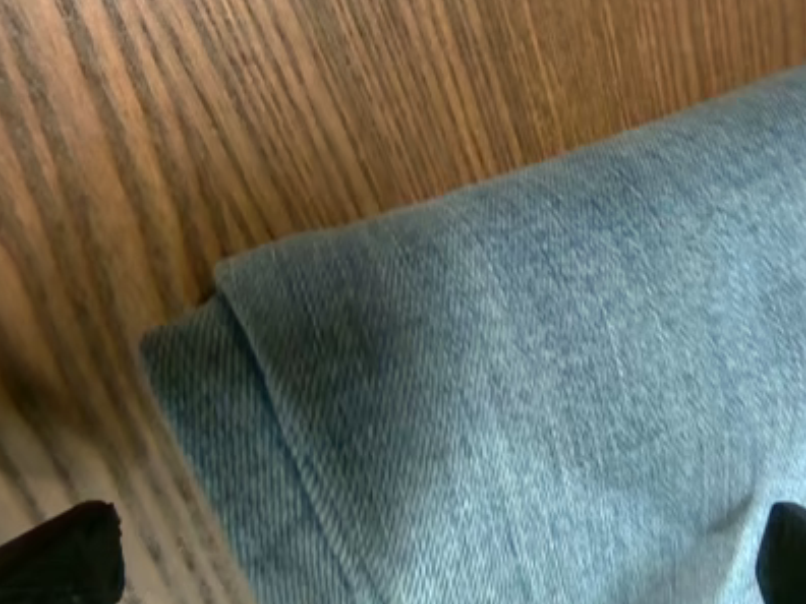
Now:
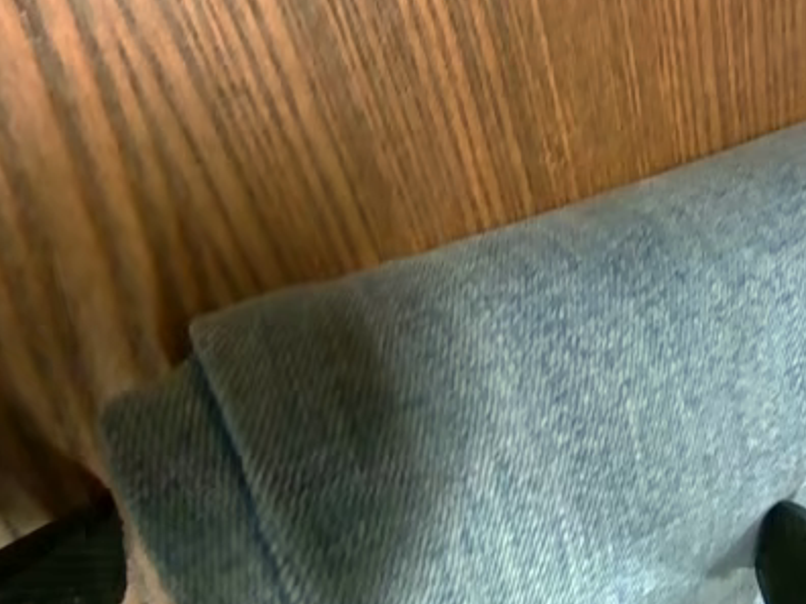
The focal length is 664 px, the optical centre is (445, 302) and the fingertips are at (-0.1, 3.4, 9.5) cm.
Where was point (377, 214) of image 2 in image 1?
[378, 169]
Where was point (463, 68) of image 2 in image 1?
[451, 33]
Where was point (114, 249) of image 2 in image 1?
[142, 205]
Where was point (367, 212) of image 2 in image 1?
[368, 168]
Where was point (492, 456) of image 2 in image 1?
[485, 370]
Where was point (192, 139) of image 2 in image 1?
[208, 104]
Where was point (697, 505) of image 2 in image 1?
[682, 422]
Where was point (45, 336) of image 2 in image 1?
[84, 286]
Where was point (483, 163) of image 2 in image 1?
[474, 122]
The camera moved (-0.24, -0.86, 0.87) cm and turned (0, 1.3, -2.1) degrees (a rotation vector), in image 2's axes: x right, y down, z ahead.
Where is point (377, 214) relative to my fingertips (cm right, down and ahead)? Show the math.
In image 1: (378, 169)
Lens distortion: small
With the camera's turn undone = (378, 169) rotated by (0, -1.3, 2.1) degrees = (368, 166)
Shift in y = 166 - 214 = -48 px
Pixels from centre = 166 - 302 = -136 px
Depth = (focal length * move down - pixels from centre * move ahead) / shift = (664 * (-0.86) - (-136) * 0.87) / (-48) = (-571.04 - (-118.32)) / (-48) = -452.72 / (-48) = 9.4 cm
Right of the camera = (x - centre x) * depth / focal length = (377 - 445) * 9.4 / 664 = -1.0 cm
Down from the camera = (y - centre y) * depth / focal length = (214 - 302) * 9.4 / 664 = -1.2 cm
Offset = (right, down, depth) - fingertips = (-1.0, -1.2, 9.4) - (-0.1, 3.4, 9.5) = (-0.9, -4.6, -0.1) cm
Between the fingers? no
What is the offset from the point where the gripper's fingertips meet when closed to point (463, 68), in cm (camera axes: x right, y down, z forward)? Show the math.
In image 1: (451, 33)
Lens distortion: small
With the camera's turn undone = (451, 33) rotated by (0, -1.3, 2.1) degrees = (446, 33)
Shift in y = 33 - 68 = -35 px
Pixels from centre = 33 - 302 = -269 px
Depth = (focal length * move down - pixels from centre * move ahead) / shift = (664 * (-0.86) - (-269) * 0.87) / (-35) = (-571.04 - (-234.03)) / (-35) = -337.01 / (-35) = 9.6 cm
Right of the camera = (x - centre x) * depth / focal length = (463 - 445) * 9.6 / 664 = 0.3 cm
Down from the camera = (y - centre y) * depth / focal length = (68 - 302) * 9.6 / 664 = -3.4 cm
Offset = (right, down, depth) - fingertips = (0.3, -3.4, 9.6) - (-0.1, 3.4, 9.5) = (0.4, -6.8, 0.1) cm
Between the fingers? no
